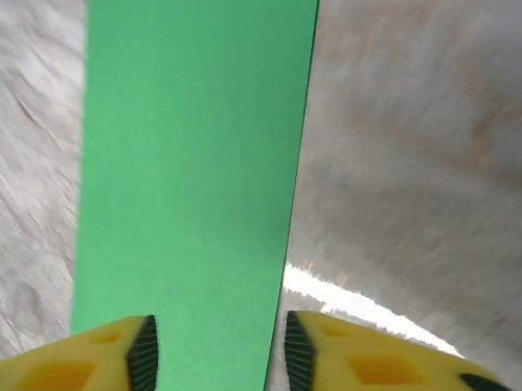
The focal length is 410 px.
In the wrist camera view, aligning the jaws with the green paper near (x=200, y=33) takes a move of 0.6 centimeters to the left and 5.8 centimeters up.
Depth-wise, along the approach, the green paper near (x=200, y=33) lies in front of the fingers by 7.2 centimeters.
